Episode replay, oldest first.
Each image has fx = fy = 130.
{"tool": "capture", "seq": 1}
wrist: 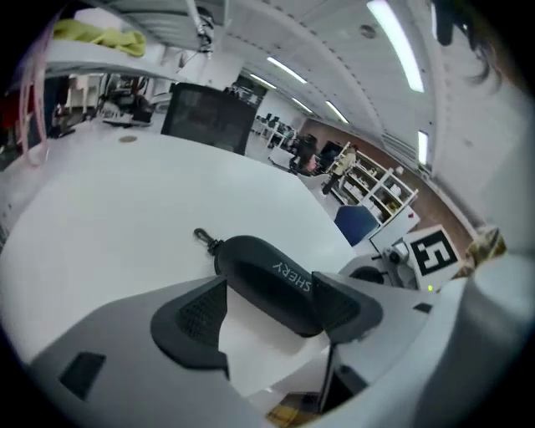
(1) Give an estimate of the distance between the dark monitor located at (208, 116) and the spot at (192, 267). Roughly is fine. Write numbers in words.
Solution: Seventy-six centimetres.
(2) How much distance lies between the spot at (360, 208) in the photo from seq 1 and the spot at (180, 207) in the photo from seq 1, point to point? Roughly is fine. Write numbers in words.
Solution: One hundred thirty-four centimetres.
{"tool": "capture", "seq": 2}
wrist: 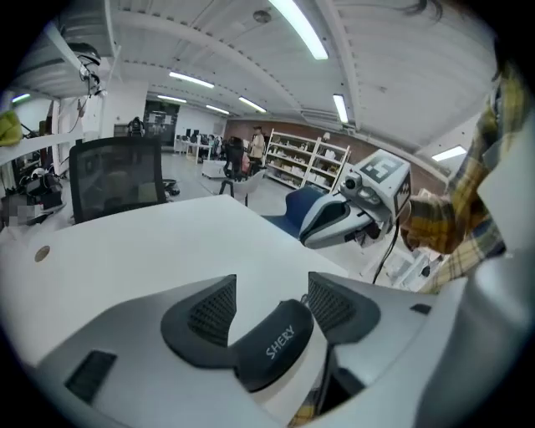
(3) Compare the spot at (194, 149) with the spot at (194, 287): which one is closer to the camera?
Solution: The spot at (194, 287).
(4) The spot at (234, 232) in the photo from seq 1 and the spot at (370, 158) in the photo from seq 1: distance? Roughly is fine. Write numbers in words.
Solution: Five hundred four centimetres.
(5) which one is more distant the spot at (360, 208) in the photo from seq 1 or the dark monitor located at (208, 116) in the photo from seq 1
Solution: The spot at (360, 208) in the photo from seq 1.
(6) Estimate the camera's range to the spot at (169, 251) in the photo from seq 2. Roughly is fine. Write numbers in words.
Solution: Twenty-four centimetres.
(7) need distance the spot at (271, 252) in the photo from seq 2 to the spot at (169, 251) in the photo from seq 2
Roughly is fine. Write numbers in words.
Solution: Twenty-six centimetres.
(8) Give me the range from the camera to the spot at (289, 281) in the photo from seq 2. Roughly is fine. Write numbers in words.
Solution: Twenty-eight centimetres.
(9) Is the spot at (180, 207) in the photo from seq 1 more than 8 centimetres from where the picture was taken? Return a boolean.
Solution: True
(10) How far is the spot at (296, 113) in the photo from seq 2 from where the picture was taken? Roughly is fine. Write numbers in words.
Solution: Three hundred seventy-six centimetres.
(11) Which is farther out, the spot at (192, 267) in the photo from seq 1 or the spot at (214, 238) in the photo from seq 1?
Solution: The spot at (214, 238) in the photo from seq 1.
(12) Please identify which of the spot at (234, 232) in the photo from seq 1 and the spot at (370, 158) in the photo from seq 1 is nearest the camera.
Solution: The spot at (234, 232) in the photo from seq 1.
